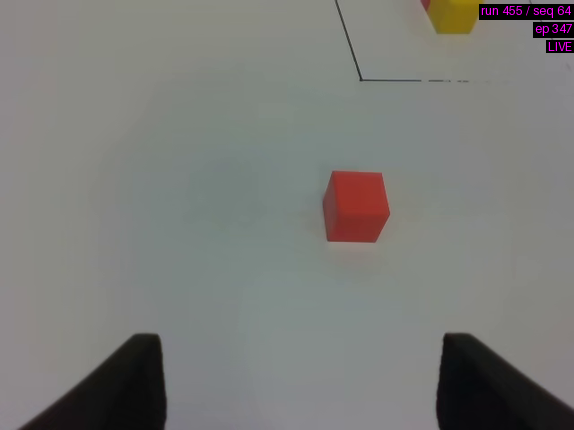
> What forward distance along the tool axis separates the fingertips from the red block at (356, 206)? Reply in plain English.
To be level with the red block at (356, 206), the gripper must still advance 24.9 centimeters.
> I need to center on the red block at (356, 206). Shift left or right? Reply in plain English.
To center on the red block at (356, 206), the arm must translate right.
